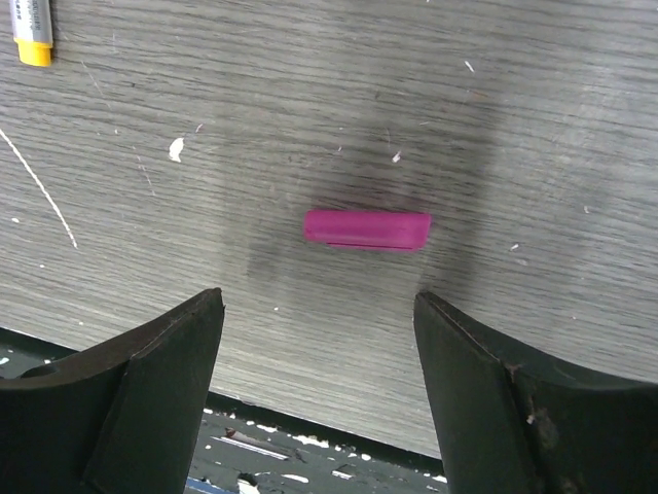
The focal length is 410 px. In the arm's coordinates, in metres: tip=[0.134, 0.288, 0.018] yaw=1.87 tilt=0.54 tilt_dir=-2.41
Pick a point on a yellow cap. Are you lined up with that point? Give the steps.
Yellow cap: pixel (33, 54)
Where the gripper would land: (323, 288)
Error right in the image: about -0.097 m
Error up in the image: about 0.084 m
Image right, in the arm's axes = (cos(yaw), sin(yaw)) = (cos(1.87), sin(1.87)) = (-0.295, 0.956)
Image up, in the arm's axes = (-sin(yaw), cos(yaw)) = (-0.956, -0.295)
Move = error right * image right + error up * image up = -0.097 * (-0.295, 0.956) + 0.084 * (-0.956, -0.295) = (-0.052, -0.118) m
Goal = tip + move = (0.134, 0.288) + (-0.052, -0.118) = (0.082, 0.170) m
Distance to move = sqrt((-0.052)^2 + (-0.118)^2) = 0.129 m
Lined up (within 0.02 m)? 0.129 >= 0.02, so no
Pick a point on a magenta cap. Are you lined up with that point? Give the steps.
Magenta cap: pixel (398, 232)
Where the gripper would land: (323, 288)
Error right in the image: about 0.028 m
Error up in the image: about 0.029 m
Image right, in the arm's axes = (cos(yaw), sin(yaw)) = (cos(1.87), sin(1.87)) = (-0.295, 0.956)
Image up, in the arm's axes = (-sin(yaw), cos(yaw)) = (-0.956, -0.295)
Move = error right * image right + error up * image up = 0.028 * (-0.295, 0.956) + 0.029 * (-0.956, -0.295) = (-0.036, 0.018) m
Goal = tip + move = (0.134, 0.288) + (-0.036, 0.018) = (0.098, 0.306) m
Distance to move = sqrt((-0.036)^2 + 0.018^2) = 0.040 m
Lined up (within 0.02 m)? 0.040 >= 0.02, so no
